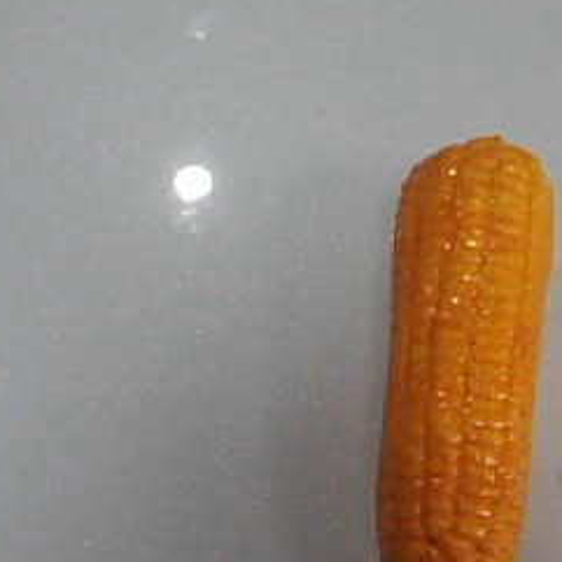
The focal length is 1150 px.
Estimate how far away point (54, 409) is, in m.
0.342
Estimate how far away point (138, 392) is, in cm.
34.2
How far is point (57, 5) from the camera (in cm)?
39.0
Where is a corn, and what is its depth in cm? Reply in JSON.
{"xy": [472, 239], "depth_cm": 29.9}
